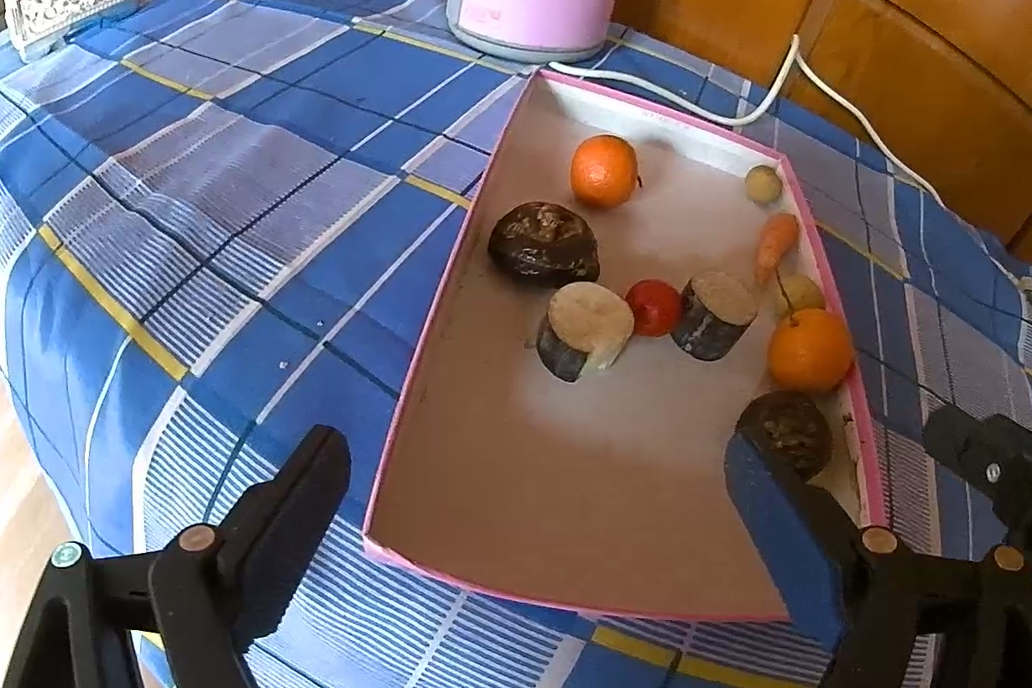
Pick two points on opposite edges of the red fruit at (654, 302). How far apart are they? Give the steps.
Real size ~ 2.5 cm
Opposite edges: (647, 279), (664, 335)
Apparent size = sqrt((664 - 647)**2 + (335 - 279)**2) = 59 px
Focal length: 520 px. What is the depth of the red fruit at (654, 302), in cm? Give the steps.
Distance from the camera = focal length * real size / apparent size = 520 * 2.5 / 59 = 22.0 cm
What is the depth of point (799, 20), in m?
0.440
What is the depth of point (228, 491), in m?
0.148
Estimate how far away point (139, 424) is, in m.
0.154
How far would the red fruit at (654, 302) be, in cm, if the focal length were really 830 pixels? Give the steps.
Distance from the camera = focal length * real size / apparent size = 830 * 2.5 / 59 = 35.2 cm
